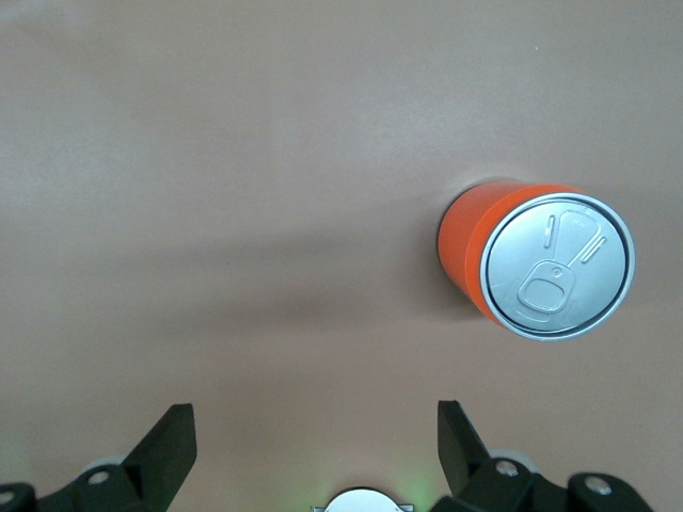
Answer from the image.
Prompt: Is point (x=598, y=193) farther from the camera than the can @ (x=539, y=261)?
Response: Yes.

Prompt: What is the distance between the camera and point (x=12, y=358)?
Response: 718 mm.

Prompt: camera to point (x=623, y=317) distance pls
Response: 655 mm.

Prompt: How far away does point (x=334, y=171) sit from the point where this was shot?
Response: 631 mm.

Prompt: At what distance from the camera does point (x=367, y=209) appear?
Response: 640 mm.

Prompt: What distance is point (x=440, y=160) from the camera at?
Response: 621 mm.

